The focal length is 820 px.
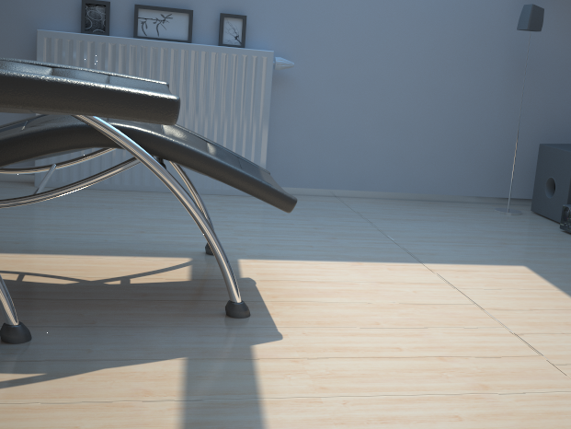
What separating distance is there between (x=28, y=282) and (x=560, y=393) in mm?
1666

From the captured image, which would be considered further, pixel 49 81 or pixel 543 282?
pixel 543 282

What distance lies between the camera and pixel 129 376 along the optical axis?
1.97 meters

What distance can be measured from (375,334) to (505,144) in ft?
9.30

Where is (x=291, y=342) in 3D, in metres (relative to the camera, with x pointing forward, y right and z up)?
(2.28, 0.02, -0.36)

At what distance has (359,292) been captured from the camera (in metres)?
2.81

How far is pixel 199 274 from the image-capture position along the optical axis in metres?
2.90

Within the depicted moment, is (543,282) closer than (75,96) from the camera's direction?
No

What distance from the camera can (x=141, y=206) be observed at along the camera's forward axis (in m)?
4.04

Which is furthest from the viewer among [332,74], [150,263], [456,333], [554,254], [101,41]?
[332,74]

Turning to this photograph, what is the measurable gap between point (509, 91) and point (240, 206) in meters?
1.83

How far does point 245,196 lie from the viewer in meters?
4.54

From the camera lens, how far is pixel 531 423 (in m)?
1.83

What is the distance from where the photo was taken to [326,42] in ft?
15.0

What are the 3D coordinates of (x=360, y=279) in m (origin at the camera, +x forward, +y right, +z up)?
(2.98, 0.28, -0.24)

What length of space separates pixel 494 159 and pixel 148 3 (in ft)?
7.21

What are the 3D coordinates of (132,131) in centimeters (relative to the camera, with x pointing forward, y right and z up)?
(236, -43, 24)

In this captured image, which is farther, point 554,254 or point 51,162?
point 51,162

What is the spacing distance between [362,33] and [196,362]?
116 inches

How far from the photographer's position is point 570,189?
14.2 ft

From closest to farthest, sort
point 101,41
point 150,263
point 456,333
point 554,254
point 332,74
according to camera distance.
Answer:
1. point 456,333
2. point 150,263
3. point 554,254
4. point 101,41
5. point 332,74

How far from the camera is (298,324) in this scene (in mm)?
2429

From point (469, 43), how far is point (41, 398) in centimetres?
360
